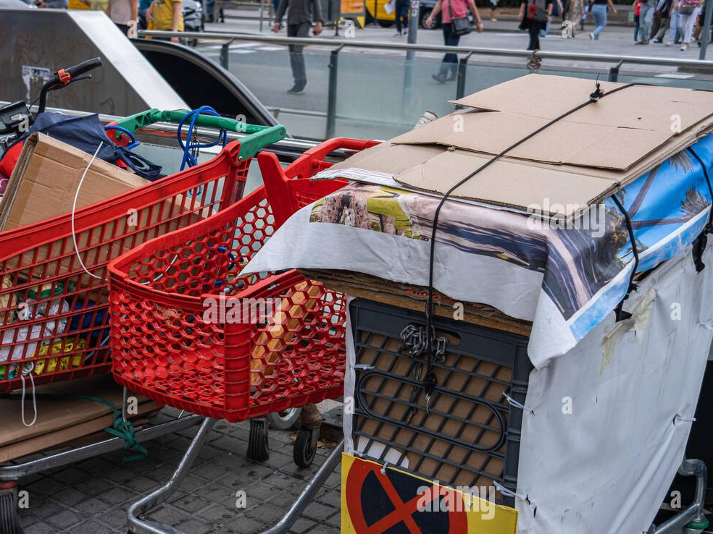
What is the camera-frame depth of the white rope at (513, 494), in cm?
269.4
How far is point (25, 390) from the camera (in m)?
3.96
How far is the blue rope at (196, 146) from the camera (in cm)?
460.9
